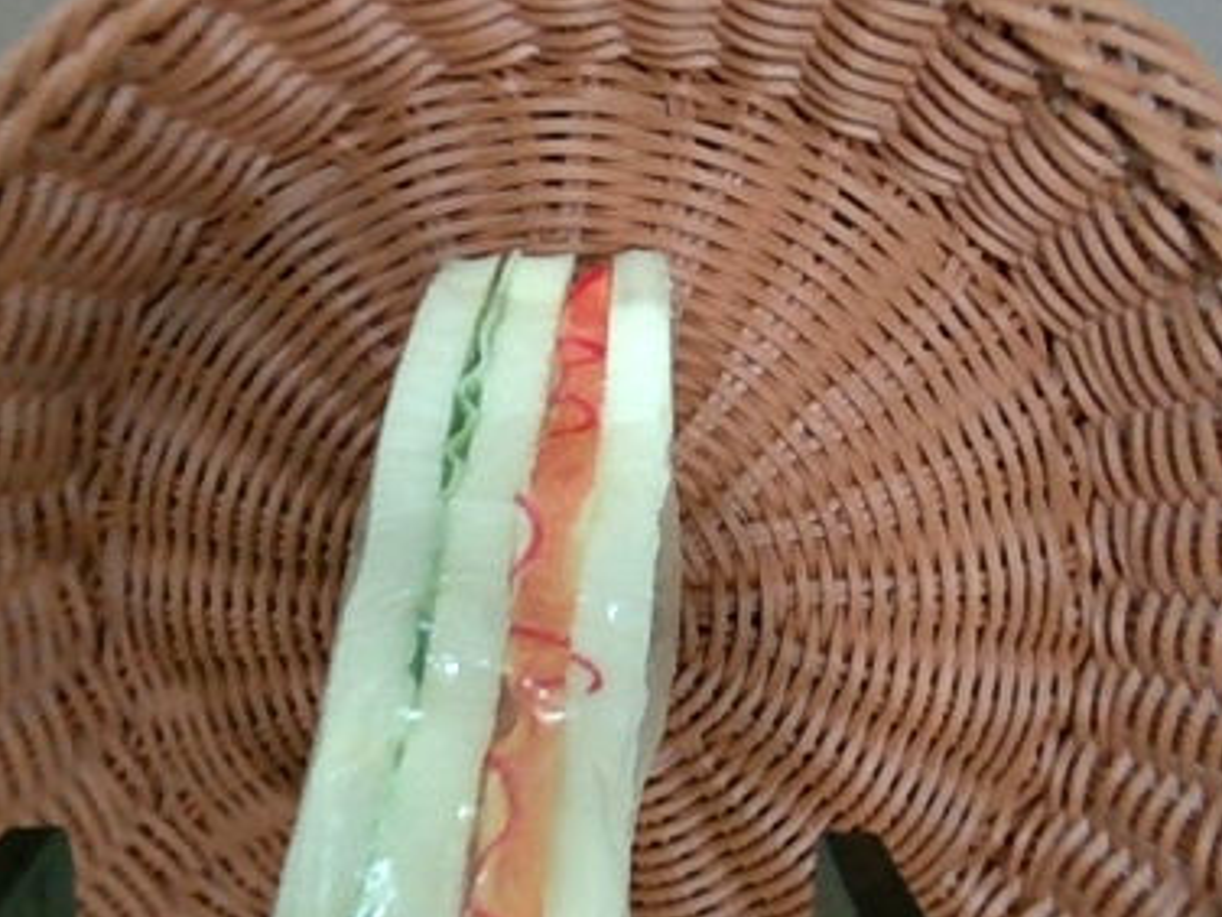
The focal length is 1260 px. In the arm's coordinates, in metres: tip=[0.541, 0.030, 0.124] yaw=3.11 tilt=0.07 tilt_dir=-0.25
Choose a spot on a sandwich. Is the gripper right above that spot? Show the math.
Sandwich: pixel (492, 723)
Where the gripper would land: (473, 788)
Error right in the image ≈ 0.003 m
Error up in the image ≈ 0.007 m
Image right, in the arm's axes = (cos(yaw), sin(yaw)) = (cos(3.11), sin(3.11)) = (-1.000, 0.032)
Image up, in the arm's axes = (-sin(yaw), cos(yaw)) = (-0.032, -1.000)
Move = error right × image right + error up × image up = 0.003 × (-1.000, 0.032) + 0.007 × (-0.032, -1.000) = (-0.003, -0.007) m
New position = tip + move = (0.541, 0.030) + (-0.003, -0.007) = (0.538, 0.023) m
Length of the move = √((-0.003)² + (-0.007)²) = 0.008 m
Lined up (within 0.02 m)? 0.008 < 0.02, so yes
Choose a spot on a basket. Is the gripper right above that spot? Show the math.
Basket: pixel (1061, 297)
Where the gripper would land: (473, 788)
Error right in the image ≈ 0.109 m
Error up in the image ≈ 0.066 m
Image right, in the arm's axes = (cos(yaw), sin(yaw)) = (cos(3.11), sin(3.11)) = (-1.000, 0.032)
Image up, in the arm's axes = (-sin(yaw), cos(yaw)) = (-0.032, -1.000)
Move = error right × image right + error up × image up = 0.109 × (-1.000, 0.032) + 0.066 × (-0.032, -1.000) = (-0.111, -0.063) m
New position = tip + move = (0.541, 0.030) + (-0.111, -0.063) = (0.430, -0.033) m
Length of the move = √((-0.111)² + (-0.063)²) = 0.128 m
Lined up (within 0.02 m)? 0.128 ≥ 0.02, so no
